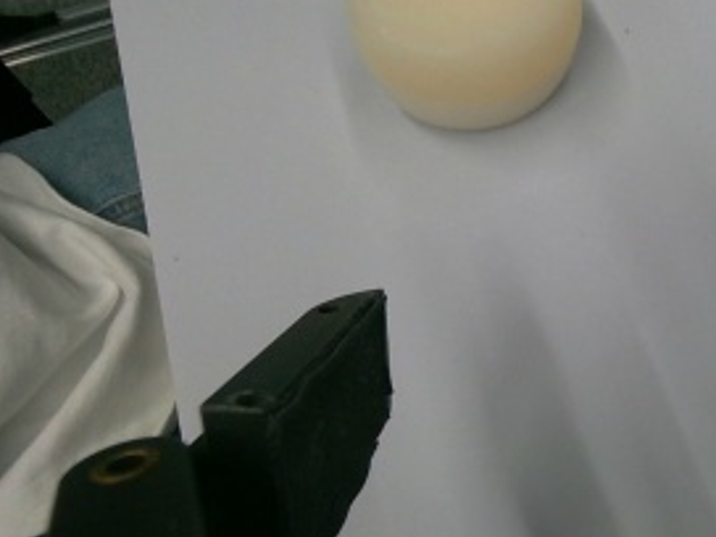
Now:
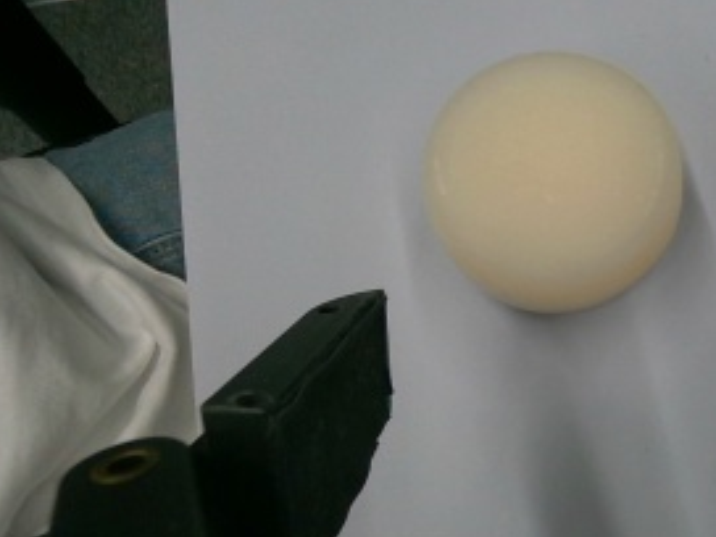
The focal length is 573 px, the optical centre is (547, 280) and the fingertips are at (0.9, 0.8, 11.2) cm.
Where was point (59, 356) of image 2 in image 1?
[21, 294]
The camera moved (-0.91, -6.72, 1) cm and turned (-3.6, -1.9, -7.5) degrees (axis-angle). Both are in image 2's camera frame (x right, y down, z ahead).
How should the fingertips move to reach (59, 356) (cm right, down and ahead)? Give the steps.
Match in image 1: (21, 294)
Lens distortion: small
With the camera's turn undone = (21, 294) rotated by (3.6, 1.9, 7.5) degrees = (58, 192)
Disparity in y = 192 - 356 = -164 px
Pixels from centre = 192 - 280 = -88 px
Depth = (focal length · move down - pixels from centre · move ahead) / disparity = (573 · (-6.72) - (-88) · 1) / (-164) = (-3850.56 - (-88)) / (-164) = -3762.56 / (-164) = 22.9 cm
Right of the camera ≈ -19.7 cm
Down from the camera ≈ 3.1 cm
Offset = (right, down, depth) - fingertips = (-19.7, 3.1, 22.9) - (0.9, 0.8, 11.2) = (-20.6, 2.3, 11.7) cm
Between the fingers? no
